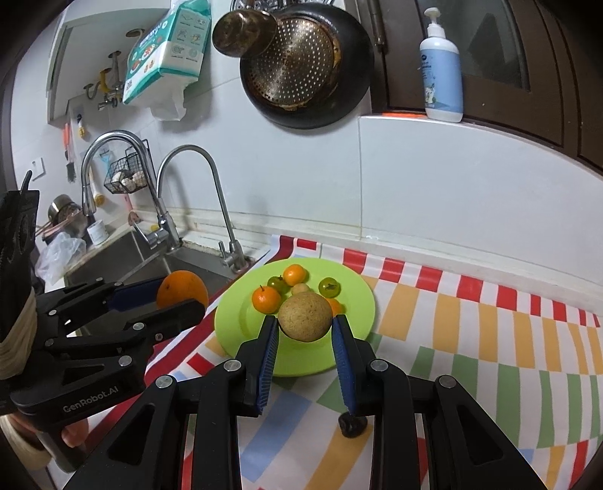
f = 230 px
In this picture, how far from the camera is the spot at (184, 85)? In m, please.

0.32 metres.

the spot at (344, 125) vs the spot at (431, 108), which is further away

The spot at (344, 125).

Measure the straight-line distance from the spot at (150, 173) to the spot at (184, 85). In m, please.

0.24 metres.

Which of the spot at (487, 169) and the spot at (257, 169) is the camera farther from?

The spot at (257, 169).

